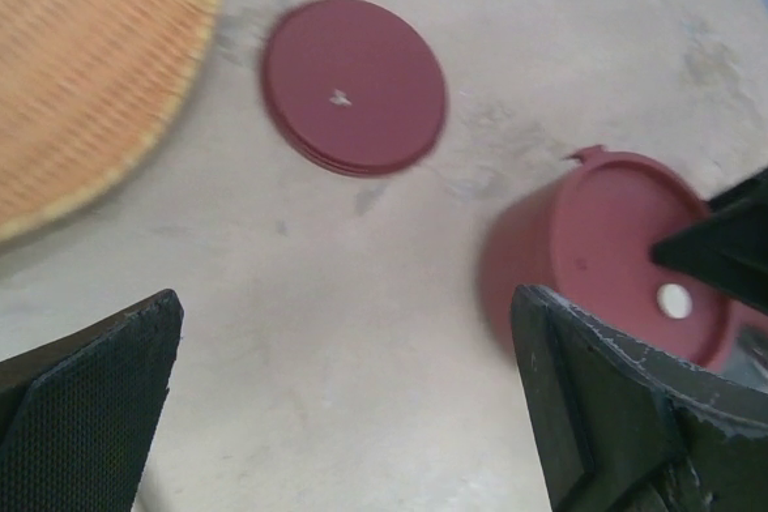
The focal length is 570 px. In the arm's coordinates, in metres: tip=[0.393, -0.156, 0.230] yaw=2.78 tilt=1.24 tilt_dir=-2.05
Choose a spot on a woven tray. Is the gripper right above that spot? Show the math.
Woven tray: at (16, 41)
Where the gripper would land: (255, 366)
Error right in the image ≈ -0.158 m
Error up in the image ≈ 0.177 m
Image right, in the arm's axes = (cos(yaw), sin(yaw)) = (cos(2.78), sin(2.78)) = (-0.935, 0.354)
Image up, in the arm's axes = (-sin(yaw), cos(yaw)) = (-0.354, -0.935)
Move = error right × image right + error up × image up = -0.158 × (-0.935, 0.354) + 0.177 × (-0.354, -0.935) = (0.085, -0.221) m
Target = tip + move = (0.393, -0.156) + (0.085, -0.221) = (0.478, -0.377) m
Distance to move = √(0.085² + (-0.221)²) = 0.237 m
Lined up (within 0.02 m)? 0.237 ≥ 0.02, so no
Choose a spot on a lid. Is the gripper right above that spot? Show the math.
Lid: at (350, 71)
Where the gripper would land: (255, 366)
Error right in the image ≈ 0.049 m
Error up in the image ≈ 0.207 m
Image right, in the arm's axes = (cos(yaw), sin(yaw)) = (cos(2.78), sin(2.78)) = (-0.935, 0.354)
Image up, in the arm's axes = (-sin(yaw), cos(yaw)) = (-0.354, -0.935)
Move = error right × image right + error up × image up = 0.049 × (-0.935, 0.354) + 0.207 × (-0.354, -0.935) = (-0.119, -0.176) m
Target = tip + move = (0.393, -0.156) + (-0.119, -0.176) = (0.274, -0.332) m
Distance to move = √((-0.119)² + (-0.176)²) = 0.212 m
Lined up (within 0.02 m)? 0.212 ≥ 0.02, so no
